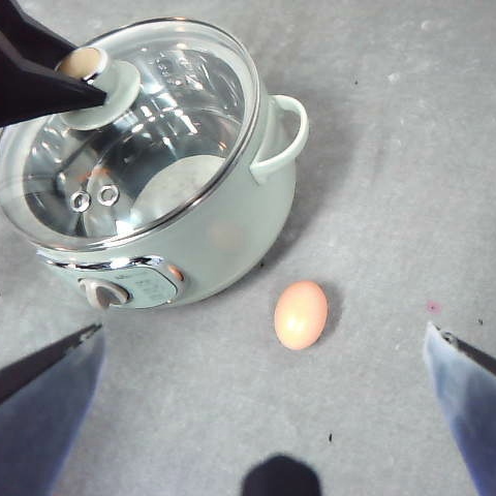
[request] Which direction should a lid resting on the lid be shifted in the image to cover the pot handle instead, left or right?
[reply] right
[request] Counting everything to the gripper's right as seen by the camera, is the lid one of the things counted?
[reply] no
